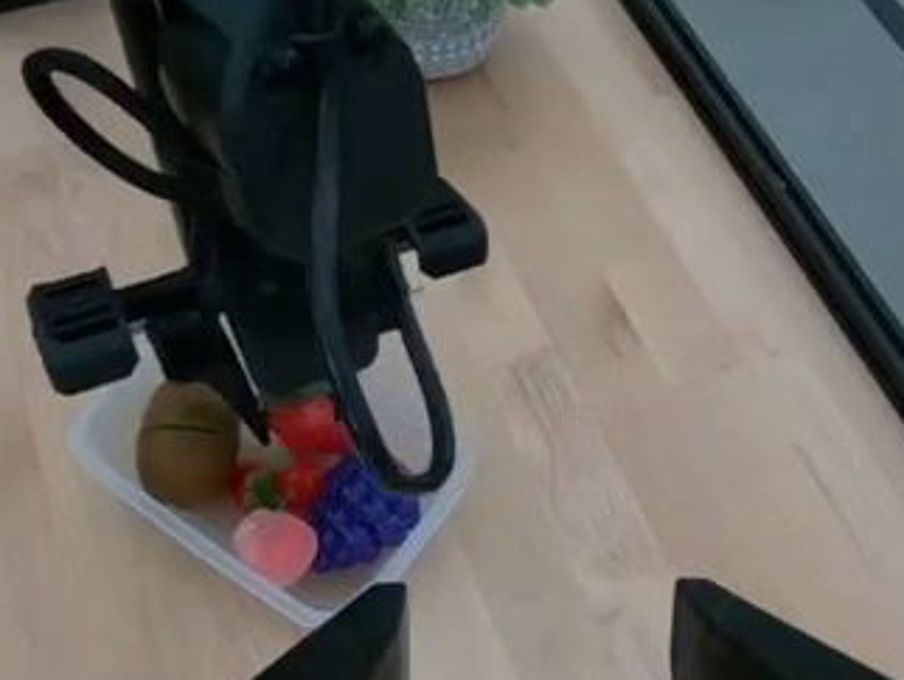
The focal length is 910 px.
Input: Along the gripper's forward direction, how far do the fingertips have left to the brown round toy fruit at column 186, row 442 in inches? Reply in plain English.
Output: The axial distance from the jaws to the brown round toy fruit at column 186, row 442 is 12.0 in.
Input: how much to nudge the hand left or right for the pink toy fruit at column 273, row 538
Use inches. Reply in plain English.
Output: The lateral shift required before the jaws line up with the pink toy fruit at column 273, row 538 is 3.5 in left.
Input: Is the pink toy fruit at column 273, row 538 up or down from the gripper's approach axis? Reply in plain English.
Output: In the tool frame, the vertical direction toward the pink toy fruit at column 273, row 538 is down.
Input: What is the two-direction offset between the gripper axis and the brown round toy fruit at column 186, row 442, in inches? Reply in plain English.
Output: The alignment correction needed for the brown round toy fruit at column 186, row 442 in the end effector's frame is 5.3 in left and 3.3 in down.
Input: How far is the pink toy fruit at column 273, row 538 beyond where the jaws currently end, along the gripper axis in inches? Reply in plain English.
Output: Only counting the approach direction, the pink toy fruit at column 273, row 538 is forward of the fingertip plane by 10.8 in.
